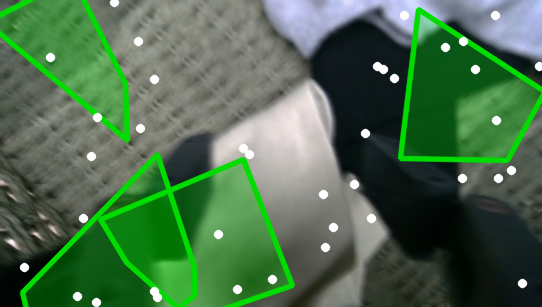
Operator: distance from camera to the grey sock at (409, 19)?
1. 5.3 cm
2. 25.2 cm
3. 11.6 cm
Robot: 3.
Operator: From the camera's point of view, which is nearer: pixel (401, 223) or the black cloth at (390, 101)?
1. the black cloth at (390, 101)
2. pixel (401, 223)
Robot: 2.
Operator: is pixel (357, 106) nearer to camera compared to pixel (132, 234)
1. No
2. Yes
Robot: 1.
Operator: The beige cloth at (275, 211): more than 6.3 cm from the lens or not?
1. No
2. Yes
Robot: 2.
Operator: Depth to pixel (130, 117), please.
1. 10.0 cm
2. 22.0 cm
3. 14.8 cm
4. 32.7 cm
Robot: 3.
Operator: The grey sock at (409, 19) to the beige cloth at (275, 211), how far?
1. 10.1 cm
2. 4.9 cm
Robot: 1.
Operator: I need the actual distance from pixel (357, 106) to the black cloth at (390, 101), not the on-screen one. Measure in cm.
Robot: 1.5 cm
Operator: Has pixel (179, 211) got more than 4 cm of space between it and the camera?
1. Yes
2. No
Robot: 1.
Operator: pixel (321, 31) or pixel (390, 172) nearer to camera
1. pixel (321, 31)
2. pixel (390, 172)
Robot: 2.
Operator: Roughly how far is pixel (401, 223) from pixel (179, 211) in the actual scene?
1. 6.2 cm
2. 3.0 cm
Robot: 1.
